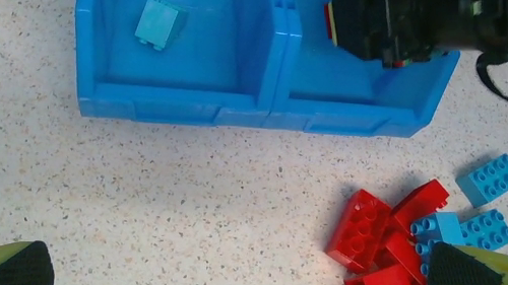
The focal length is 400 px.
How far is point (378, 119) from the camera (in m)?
0.353
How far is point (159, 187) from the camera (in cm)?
33.3
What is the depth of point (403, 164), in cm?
39.9
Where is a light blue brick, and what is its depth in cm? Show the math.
Location: (157, 24)
Edges: (151, 45), (168, 4)
Size in pixels = sqrt((168 - 151)**2 + (45 - 4)**2) = 44 px
True size ~ 4.2 cm
Depth = focal length * true size / size in pixels = 400 * 4.2 / 44 = 38.2 cm
